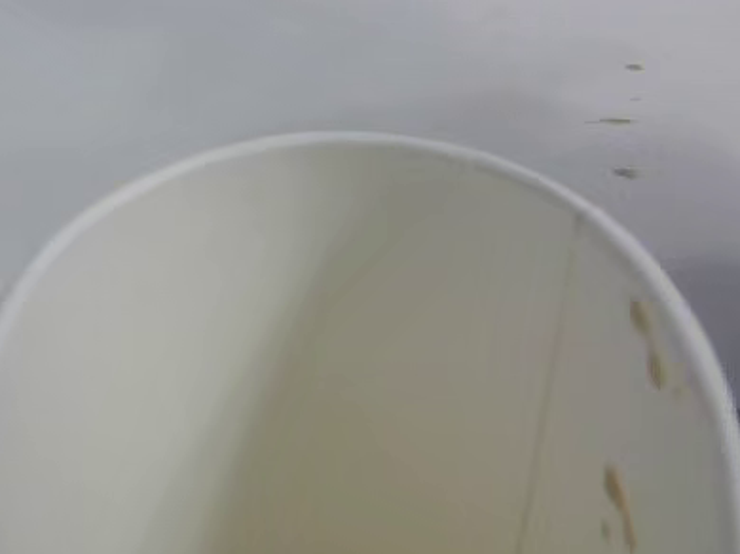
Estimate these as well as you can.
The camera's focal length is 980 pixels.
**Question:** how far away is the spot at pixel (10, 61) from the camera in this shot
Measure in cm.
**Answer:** 34.1 cm

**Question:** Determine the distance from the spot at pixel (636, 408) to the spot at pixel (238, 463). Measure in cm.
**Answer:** 5.7 cm

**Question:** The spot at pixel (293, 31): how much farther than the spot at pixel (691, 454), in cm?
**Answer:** 26.7 cm

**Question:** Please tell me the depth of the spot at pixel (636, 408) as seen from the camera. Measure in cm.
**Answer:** 11.0 cm

